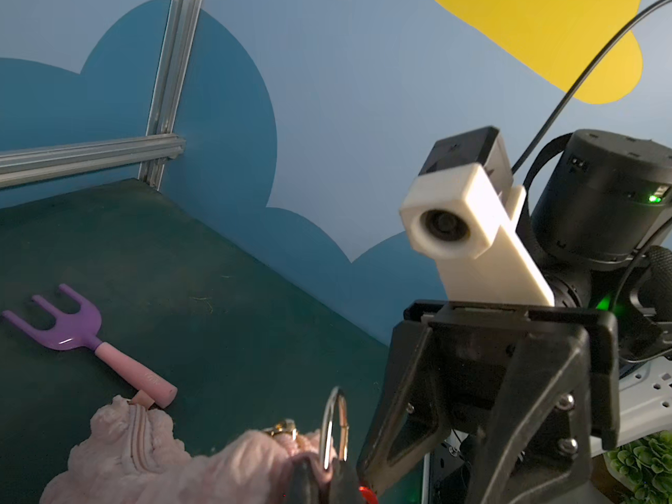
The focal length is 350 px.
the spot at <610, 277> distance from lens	21.6 cm
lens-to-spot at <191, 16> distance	60.5 cm
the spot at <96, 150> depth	54.8 cm
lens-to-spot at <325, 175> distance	66.8 cm
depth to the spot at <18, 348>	35.6 cm
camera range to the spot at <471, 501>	12.1 cm
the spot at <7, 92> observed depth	43.5 cm
